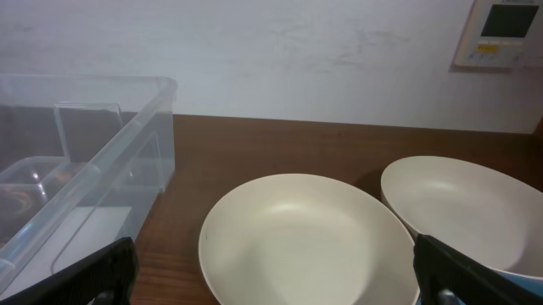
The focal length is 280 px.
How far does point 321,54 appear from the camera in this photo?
0.554 m

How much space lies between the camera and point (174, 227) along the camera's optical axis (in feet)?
1.081

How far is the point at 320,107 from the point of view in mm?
607

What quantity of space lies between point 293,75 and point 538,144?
1.710 ft

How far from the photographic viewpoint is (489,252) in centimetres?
31.4

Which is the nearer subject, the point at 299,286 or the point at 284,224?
the point at 299,286

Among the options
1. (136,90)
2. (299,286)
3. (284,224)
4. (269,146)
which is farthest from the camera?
(269,146)

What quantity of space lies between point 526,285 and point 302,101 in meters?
0.459

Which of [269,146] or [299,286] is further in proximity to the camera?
[269,146]

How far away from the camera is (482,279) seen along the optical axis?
0.065 meters

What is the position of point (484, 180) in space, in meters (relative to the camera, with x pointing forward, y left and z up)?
(0.377, -0.299, -0.039)

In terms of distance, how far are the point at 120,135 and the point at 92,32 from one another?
1.533 ft

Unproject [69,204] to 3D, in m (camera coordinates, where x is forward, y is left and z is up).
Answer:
(0.170, 0.124, -0.033)

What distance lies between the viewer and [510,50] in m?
0.515

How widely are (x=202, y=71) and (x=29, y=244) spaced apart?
19.51 inches

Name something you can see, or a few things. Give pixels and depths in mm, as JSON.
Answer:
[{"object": "cream bowl", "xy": [302, 241], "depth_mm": 316}]

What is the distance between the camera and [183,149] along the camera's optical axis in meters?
0.493

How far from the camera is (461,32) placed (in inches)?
20.23
